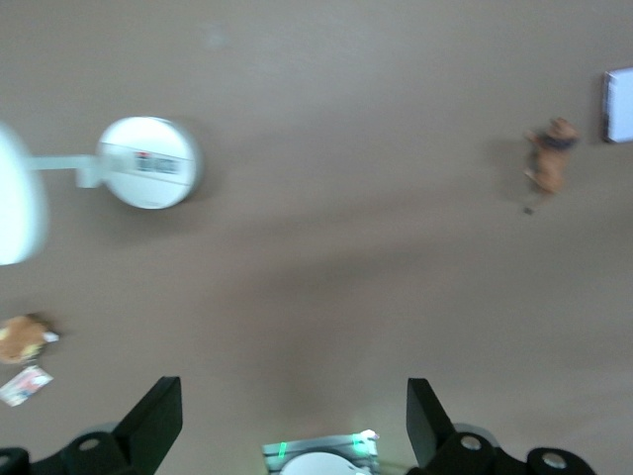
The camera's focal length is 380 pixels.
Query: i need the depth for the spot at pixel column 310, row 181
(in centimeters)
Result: 52.5 cm
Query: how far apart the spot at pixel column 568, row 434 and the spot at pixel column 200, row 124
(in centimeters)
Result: 77.5 cm
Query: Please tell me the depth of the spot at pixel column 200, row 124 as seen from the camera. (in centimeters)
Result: 50.5 cm
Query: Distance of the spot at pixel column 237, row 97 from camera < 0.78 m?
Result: Yes
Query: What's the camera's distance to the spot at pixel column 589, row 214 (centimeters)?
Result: 53.3 cm
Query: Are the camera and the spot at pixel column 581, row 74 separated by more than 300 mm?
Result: Yes
